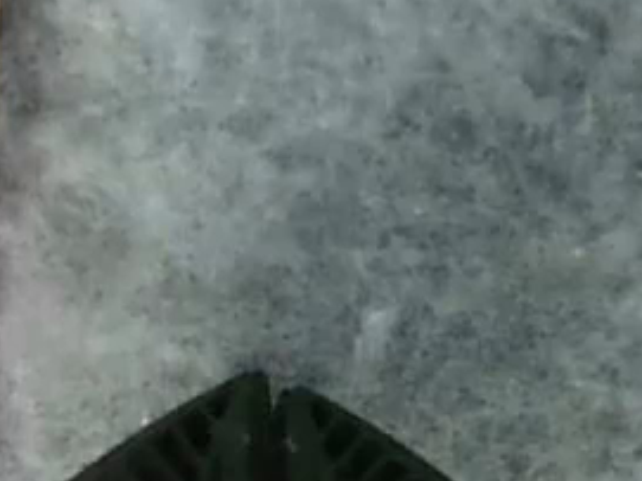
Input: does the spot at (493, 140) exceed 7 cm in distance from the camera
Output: Yep.
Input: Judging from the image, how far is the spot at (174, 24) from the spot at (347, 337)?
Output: 4.0 cm.
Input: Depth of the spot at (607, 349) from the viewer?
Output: 12.4 cm.
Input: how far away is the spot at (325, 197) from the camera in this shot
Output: 11.9 cm.
